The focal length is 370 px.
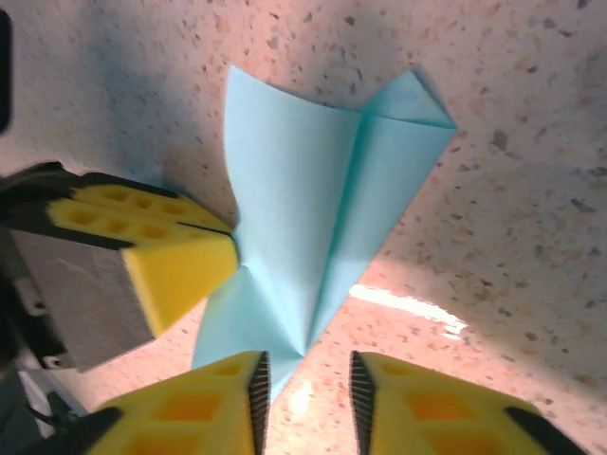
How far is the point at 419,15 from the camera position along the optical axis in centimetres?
8.4

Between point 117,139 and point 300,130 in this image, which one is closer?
point 300,130

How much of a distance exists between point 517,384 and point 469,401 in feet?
0.133

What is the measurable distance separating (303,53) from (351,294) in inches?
2.95

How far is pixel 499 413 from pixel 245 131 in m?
0.103

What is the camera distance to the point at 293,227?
12.1 cm

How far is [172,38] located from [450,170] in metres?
0.117

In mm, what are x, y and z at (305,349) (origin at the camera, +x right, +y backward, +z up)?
(0, -139, -44)

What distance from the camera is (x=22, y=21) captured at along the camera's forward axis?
228 millimetres

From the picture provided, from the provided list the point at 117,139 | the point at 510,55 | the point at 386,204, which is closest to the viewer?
the point at 510,55

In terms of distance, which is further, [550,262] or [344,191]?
[344,191]

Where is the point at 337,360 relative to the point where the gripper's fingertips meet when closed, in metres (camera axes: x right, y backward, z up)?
(0.010, -0.041, -0.012)

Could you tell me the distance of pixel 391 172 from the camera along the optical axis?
99 mm

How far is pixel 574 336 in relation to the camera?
0.083m

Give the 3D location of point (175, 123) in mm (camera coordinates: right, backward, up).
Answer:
(-54, -156, 45)

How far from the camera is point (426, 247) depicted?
0.327 feet

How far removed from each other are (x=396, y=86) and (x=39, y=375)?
2.168 ft

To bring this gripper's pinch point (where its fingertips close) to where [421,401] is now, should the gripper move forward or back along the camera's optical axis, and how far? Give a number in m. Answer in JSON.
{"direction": "back", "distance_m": 0.023}

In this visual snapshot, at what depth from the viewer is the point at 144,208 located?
0.492 feet

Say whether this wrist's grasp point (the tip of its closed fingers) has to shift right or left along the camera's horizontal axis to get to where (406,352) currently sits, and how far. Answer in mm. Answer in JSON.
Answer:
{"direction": "right", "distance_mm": 30}

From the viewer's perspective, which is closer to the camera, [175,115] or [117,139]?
[175,115]

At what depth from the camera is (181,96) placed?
0.148 m

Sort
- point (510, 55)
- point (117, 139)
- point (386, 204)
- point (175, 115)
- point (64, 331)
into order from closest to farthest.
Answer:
point (510, 55)
point (386, 204)
point (64, 331)
point (175, 115)
point (117, 139)

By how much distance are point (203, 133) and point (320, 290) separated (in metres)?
0.077

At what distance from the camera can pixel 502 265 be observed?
89mm

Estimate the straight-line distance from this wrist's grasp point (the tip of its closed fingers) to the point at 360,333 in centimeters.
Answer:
3.5

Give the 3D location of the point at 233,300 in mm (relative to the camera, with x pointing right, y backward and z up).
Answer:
(-29, -151, -28)
